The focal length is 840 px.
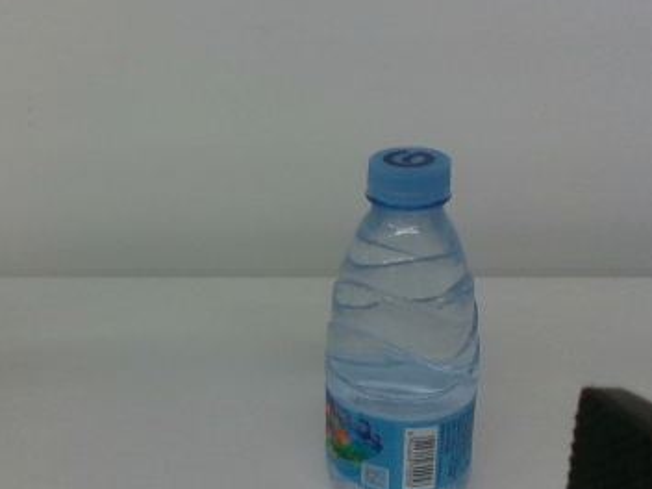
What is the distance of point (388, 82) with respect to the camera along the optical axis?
2.004ft

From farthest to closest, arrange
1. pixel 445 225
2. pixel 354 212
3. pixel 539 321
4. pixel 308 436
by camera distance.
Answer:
pixel 354 212, pixel 539 321, pixel 308 436, pixel 445 225

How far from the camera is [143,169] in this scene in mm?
635

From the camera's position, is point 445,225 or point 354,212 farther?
point 354,212

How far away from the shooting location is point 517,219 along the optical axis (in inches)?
26.05

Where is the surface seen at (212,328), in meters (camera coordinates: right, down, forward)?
(-0.074, 0.055, 0.542)

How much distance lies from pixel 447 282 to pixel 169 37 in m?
0.340

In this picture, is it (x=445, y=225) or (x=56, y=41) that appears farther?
(x=56, y=41)

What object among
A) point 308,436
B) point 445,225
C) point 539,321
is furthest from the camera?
point 539,321

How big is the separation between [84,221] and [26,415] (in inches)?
9.27

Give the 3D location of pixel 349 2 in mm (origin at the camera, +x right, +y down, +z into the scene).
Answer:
(15, -166, 585)

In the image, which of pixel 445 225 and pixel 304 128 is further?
pixel 304 128

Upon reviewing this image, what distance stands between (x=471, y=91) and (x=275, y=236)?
0.182m

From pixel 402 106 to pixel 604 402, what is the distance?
522mm

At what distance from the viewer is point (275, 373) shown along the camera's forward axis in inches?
19.60

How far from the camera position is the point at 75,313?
0.553 metres

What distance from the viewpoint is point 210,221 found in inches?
25.83

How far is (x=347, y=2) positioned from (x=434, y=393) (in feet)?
1.089

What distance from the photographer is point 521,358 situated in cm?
51.8

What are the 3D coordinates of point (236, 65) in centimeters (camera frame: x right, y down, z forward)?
(-6.5, -12.9, 60.2)

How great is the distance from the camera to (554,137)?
63.4 cm

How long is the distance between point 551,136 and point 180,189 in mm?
277

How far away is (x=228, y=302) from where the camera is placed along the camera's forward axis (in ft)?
1.882
